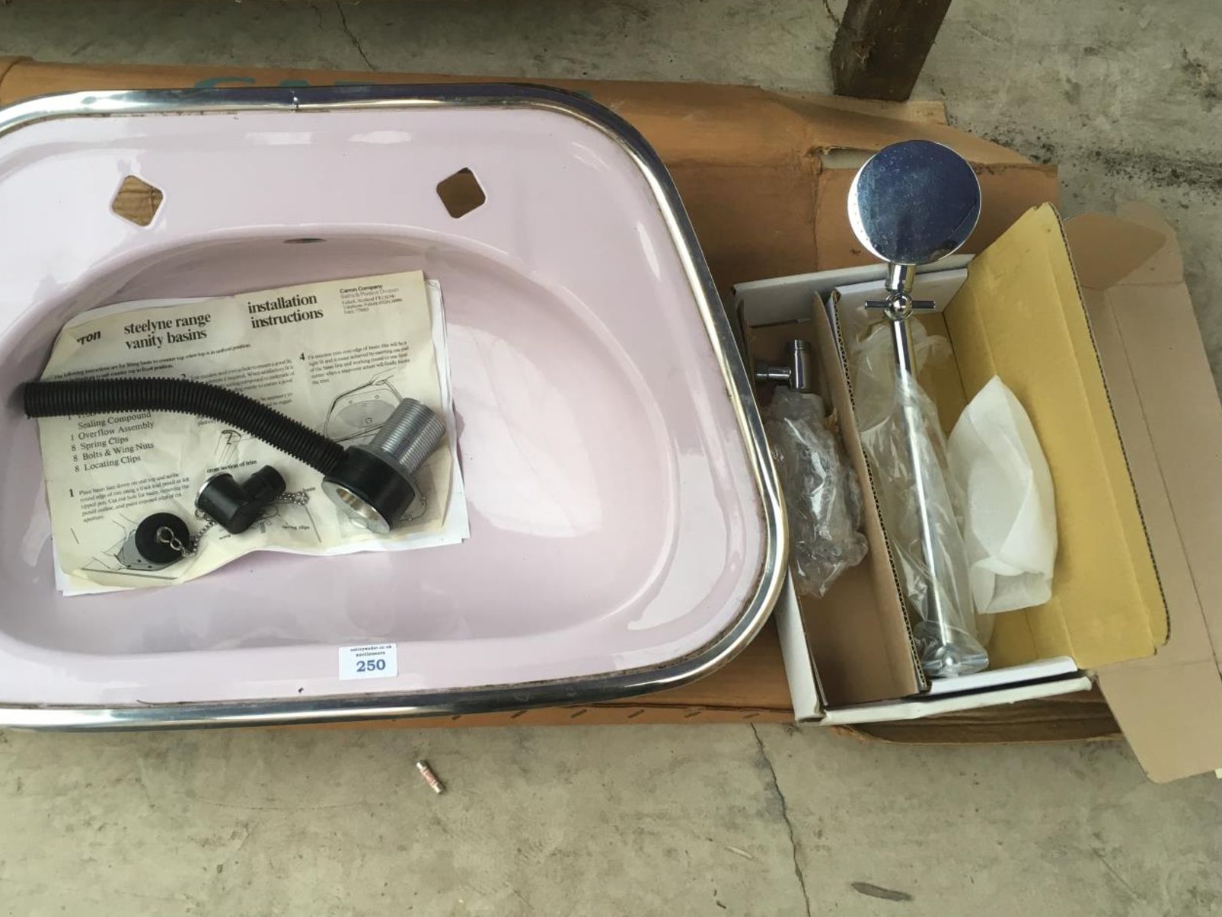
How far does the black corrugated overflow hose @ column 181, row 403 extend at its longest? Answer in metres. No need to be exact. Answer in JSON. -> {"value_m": 0.20}
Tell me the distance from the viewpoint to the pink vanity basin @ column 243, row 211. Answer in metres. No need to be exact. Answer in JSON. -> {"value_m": 0.75}
